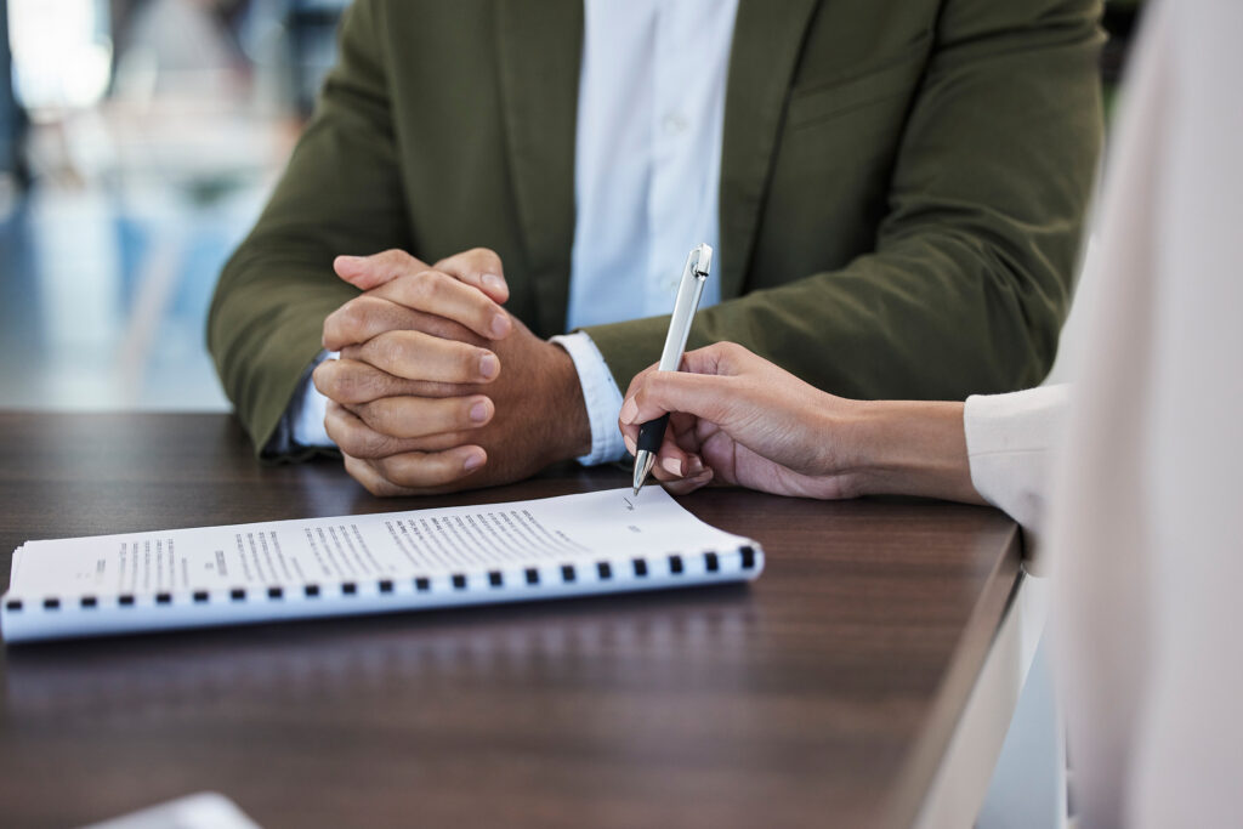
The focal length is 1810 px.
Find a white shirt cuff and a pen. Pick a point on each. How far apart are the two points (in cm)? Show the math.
White shirt cuff: pixel (596, 398), depth ≈ 101.6 cm
Pen: pixel (674, 355), depth ≈ 94.6 cm
Difference in the image plane ≈ 4.7 cm
Depth difference = 101.6 - 94.6 = 7.0 cm
Distance = √(difference in the image plane² + depth difference²) = √(4.7² + 7.0²) = 8.4 cm
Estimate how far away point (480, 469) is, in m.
0.962
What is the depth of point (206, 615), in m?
0.732
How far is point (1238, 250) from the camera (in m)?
0.582
